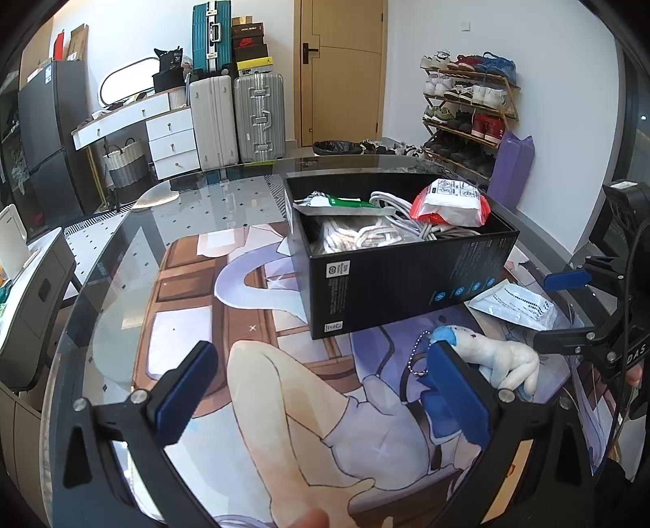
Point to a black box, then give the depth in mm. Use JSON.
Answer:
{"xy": [406, 272], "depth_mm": 150}

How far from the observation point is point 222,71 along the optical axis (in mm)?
1203

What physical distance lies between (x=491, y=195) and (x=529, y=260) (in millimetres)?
1275

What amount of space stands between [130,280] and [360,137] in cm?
264.2

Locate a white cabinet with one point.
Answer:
[24, 284]

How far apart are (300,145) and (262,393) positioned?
2.444 m

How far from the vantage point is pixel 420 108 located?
1761 mm

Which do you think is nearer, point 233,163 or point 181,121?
point 181,121

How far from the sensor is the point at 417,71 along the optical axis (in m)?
1.576

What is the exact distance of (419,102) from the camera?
1.742 m

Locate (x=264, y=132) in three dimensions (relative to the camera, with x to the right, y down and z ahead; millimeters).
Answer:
(-419, -979, 1548)

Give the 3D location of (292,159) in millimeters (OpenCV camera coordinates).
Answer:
(-68, -244, 511)

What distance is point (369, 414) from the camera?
0.132 meters

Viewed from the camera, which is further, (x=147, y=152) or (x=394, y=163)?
(x=147, y=152)

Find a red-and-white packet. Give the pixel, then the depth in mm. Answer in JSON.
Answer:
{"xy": [450, 203], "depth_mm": 173}

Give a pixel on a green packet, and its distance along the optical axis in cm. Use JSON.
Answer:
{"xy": [345, 202], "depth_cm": 17.5}

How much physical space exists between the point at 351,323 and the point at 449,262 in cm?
8.1

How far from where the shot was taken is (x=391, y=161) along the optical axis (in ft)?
1.838

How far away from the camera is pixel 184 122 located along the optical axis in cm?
130.4

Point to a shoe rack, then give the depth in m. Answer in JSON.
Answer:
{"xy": [467, 114], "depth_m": 1.210}

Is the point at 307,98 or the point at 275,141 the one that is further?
the point at 307,98

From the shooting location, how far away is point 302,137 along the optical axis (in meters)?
2.160

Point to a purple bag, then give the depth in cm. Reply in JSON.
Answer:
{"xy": [510, 170], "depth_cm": 101.1}
